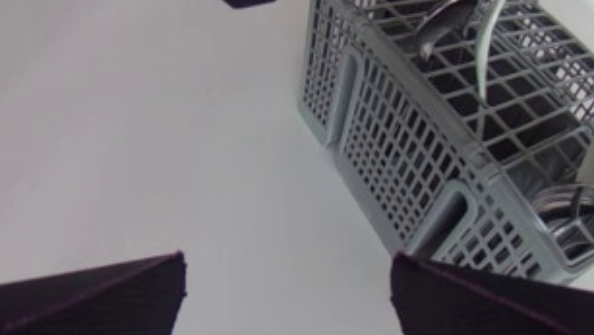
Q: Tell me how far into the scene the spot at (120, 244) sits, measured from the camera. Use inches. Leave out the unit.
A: 10.0
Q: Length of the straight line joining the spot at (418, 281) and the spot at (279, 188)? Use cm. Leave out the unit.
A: 19.9
